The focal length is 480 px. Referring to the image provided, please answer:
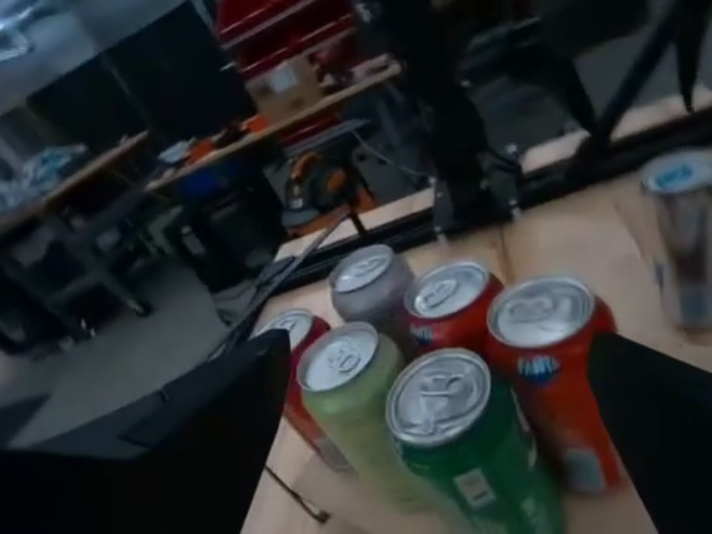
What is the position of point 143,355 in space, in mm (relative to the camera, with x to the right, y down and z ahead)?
(-1317, 551, 3110)

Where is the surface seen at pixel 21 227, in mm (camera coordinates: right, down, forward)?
(-2424, -286, 3712)

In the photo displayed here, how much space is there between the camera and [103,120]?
4.686 meters

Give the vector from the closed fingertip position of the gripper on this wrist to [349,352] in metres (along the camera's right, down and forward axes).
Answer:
(-0.024, 0.030, 0.177)

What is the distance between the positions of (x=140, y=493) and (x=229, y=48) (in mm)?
4652

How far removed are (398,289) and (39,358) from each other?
452.8cm

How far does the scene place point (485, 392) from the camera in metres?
0.206

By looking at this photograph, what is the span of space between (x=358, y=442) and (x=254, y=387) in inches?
8.09

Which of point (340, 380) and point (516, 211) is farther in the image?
point (516, 211)

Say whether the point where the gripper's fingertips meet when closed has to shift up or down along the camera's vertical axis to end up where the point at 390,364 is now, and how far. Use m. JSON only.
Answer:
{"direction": "down", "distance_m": 0.035}

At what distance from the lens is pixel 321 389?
27.1cm

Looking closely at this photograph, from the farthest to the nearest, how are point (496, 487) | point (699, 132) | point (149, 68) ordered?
1. point (149, 68)
2. point (699, 132)
3. point (496, 487)

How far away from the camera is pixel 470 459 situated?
0.652 ft

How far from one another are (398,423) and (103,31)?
540.3cm

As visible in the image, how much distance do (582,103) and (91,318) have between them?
14.155 ft

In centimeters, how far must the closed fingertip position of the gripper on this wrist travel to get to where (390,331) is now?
23.6

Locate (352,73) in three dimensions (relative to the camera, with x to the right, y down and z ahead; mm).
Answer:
(-17, -1174, 2930)

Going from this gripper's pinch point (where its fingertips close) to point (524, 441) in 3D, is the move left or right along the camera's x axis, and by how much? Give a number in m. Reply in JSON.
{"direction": "right", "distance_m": 0.058}

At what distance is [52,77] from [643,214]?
544.6 cm

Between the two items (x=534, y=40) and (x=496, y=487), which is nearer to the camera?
(x=496, y=487)

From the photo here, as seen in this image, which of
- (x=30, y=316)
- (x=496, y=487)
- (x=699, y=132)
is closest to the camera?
(x=496, y=487)

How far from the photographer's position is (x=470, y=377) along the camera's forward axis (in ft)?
0.714

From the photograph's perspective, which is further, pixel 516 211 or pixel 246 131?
pixel 246 131

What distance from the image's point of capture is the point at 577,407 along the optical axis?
22.1cm

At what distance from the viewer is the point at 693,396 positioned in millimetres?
70

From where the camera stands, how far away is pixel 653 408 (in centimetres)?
7.9

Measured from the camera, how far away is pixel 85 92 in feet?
15.057
